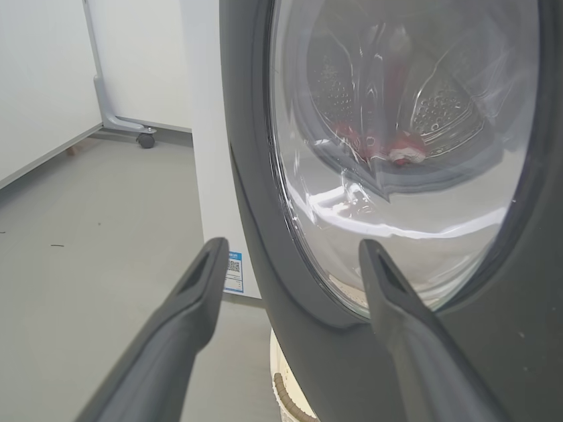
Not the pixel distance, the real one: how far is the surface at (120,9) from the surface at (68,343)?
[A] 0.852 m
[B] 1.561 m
[A] 0.852 m
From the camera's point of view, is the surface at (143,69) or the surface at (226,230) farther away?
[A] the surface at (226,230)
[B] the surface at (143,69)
[B] the surface at (143,69)
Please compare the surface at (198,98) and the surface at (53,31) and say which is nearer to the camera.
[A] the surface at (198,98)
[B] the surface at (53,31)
[A] the surface at (198,98)
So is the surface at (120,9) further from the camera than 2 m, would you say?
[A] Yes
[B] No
[B] No
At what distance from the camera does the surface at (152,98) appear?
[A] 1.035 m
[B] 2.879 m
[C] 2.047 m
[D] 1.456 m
[A] 1.035 m
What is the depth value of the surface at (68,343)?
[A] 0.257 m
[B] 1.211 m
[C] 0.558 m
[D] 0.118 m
[C] 0.558 m
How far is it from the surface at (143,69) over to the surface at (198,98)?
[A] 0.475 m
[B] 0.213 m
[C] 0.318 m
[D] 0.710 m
[D] 0.710 m
